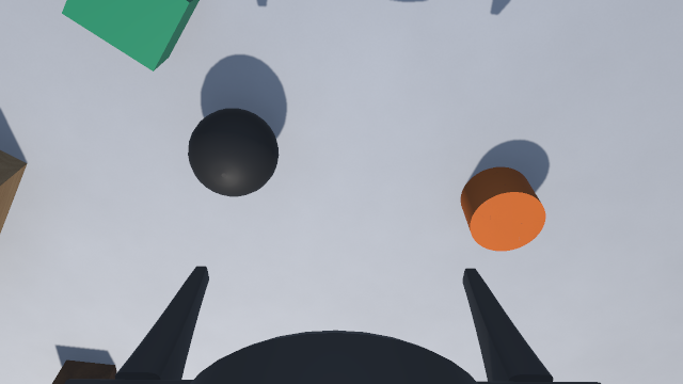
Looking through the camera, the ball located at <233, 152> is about 19.0 cm away.
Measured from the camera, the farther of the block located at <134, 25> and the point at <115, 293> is the point at <115, 293>.
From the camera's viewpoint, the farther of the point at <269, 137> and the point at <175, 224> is the point at <175, 224>.
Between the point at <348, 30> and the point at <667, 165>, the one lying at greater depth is the point at <667, 165>.
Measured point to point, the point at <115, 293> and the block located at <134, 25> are 18.1 cm apart.
